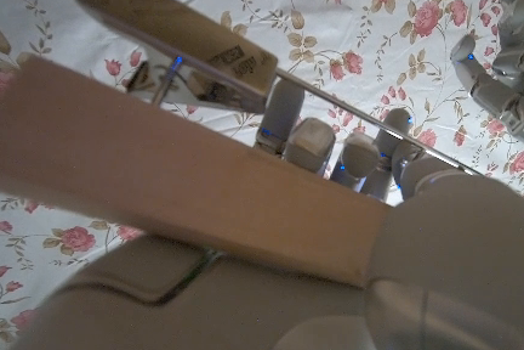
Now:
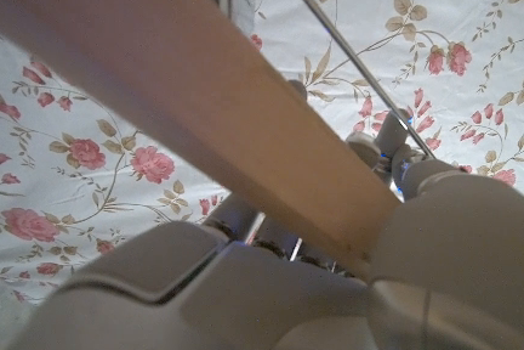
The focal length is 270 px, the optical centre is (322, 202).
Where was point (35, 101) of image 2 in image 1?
[23, 210]
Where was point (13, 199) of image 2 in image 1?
[20, 304]
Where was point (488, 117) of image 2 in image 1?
[393, 96]
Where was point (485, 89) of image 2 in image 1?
[382, 77]
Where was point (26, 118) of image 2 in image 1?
[17, 228]
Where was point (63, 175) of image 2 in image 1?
[61, 265]
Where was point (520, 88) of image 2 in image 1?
[408, 67]
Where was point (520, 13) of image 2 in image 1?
[385, 17]
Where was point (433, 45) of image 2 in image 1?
[330, 59]
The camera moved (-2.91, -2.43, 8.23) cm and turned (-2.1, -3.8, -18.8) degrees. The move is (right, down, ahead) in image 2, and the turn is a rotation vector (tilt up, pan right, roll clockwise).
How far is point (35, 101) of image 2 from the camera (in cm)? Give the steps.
Same point in image 1: (23, 210)
Lens distortion: small, but non-square pixels can throw off triangulation
Depth by eye ≈ 34.3 cm
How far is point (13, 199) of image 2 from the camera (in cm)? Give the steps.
Same point in image 1: (20, 304)
Lens distortion: small, but non-square pixels can throw off triangulation
Depth by eye ≈ 43.4 cm
